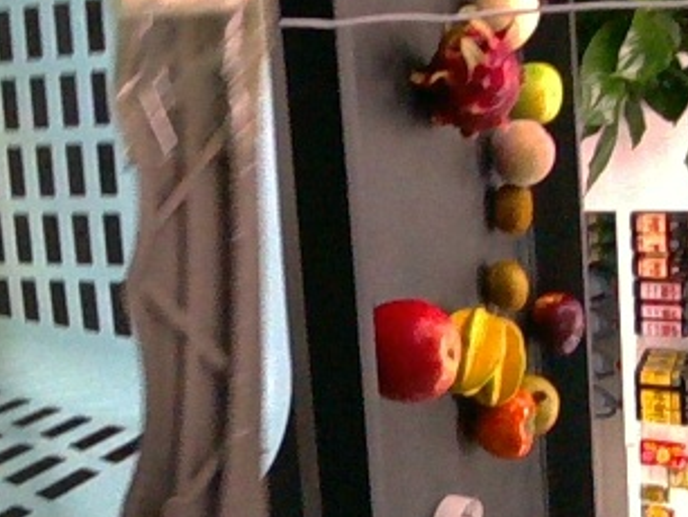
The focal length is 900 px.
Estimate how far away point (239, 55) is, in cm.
8.6
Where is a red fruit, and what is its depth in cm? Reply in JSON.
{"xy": [417, 338], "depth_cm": 82.2}
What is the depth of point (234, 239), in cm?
8.8
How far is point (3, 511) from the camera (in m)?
0.268
